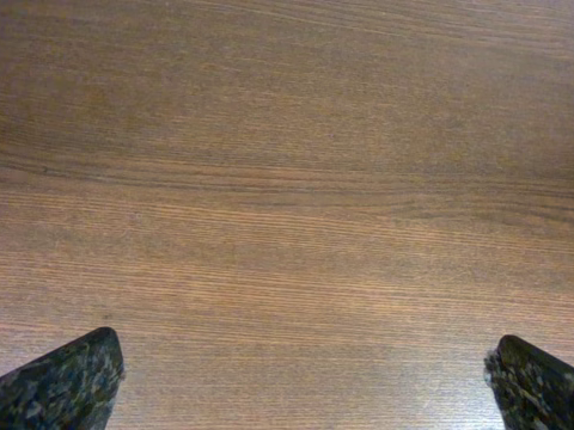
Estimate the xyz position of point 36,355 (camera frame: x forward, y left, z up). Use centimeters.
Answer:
(27.3, 16.9, -9.5)

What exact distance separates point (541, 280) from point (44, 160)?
0.400 meters

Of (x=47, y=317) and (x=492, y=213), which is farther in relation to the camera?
(x=492, y=213)

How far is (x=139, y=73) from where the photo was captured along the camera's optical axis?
326mm

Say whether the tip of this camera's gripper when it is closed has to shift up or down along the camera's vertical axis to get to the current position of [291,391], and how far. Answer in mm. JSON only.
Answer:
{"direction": "down", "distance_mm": 91}

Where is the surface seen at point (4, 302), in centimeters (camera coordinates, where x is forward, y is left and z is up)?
(27.9, 19.4, -6.1)

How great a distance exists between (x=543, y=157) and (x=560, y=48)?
0.395 ft

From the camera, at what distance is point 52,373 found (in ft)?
0.237

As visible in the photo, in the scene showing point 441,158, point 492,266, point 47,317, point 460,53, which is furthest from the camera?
point 460,53

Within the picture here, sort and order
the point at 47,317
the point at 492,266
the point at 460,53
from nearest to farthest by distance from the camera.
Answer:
the point at 47,317, the point at 492,266, the point at 460,53

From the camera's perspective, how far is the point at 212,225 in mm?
299

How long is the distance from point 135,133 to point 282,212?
131 millimetres

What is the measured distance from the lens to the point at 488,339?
0.288 meters

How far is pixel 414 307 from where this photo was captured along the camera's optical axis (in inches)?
11.45

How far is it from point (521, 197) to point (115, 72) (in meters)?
0.354

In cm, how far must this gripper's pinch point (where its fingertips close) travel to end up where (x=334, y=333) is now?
19.9

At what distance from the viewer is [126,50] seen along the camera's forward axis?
33.0 cm

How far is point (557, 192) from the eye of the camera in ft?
1.046

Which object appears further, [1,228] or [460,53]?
[460,53]

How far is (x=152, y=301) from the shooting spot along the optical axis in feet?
0.931

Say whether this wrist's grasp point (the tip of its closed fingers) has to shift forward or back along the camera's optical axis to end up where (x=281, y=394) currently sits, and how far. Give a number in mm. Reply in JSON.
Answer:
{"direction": "forward", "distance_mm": 178}

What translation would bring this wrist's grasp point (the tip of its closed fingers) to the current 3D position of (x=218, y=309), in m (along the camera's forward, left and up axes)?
(0.190, 0.055, -0.035)

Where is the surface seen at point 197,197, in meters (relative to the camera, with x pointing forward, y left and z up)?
(0.303, 0.068, 0.013)

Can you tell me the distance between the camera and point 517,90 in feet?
1.119

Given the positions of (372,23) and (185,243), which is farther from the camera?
(372,23)

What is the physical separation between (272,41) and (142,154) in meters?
0.147

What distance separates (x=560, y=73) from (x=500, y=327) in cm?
24.9
